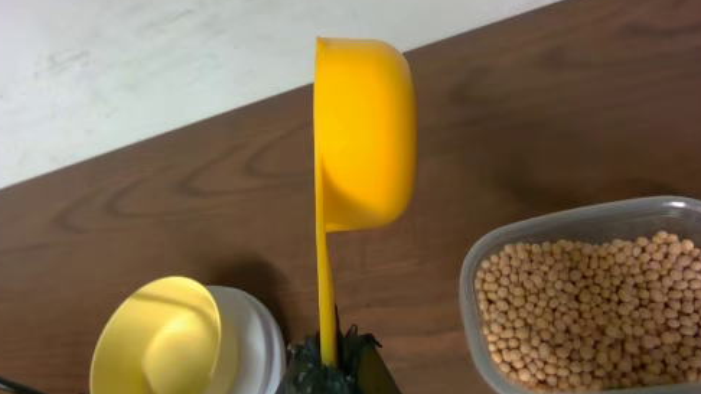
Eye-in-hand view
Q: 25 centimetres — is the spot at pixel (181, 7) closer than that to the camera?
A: Nope
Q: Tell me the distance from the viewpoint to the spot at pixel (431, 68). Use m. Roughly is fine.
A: About 0.52 metres
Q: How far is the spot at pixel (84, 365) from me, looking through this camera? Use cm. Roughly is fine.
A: About 45 centimetres
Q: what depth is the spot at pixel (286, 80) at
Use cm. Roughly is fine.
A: About 57 centimetres
